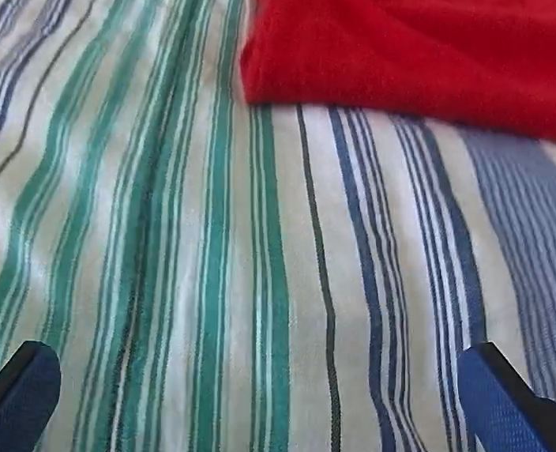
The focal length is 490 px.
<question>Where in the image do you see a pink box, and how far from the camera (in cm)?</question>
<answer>Not found.</answer>
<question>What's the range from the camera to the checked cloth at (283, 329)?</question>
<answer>Can't see any checked cloth.</answer>
<question>Is a red garment visible?</question>
<answer>Yes.</answer>
<question>Find the striped bedspread and give the pixel.</question>
<answer>(103, 197)</answer>
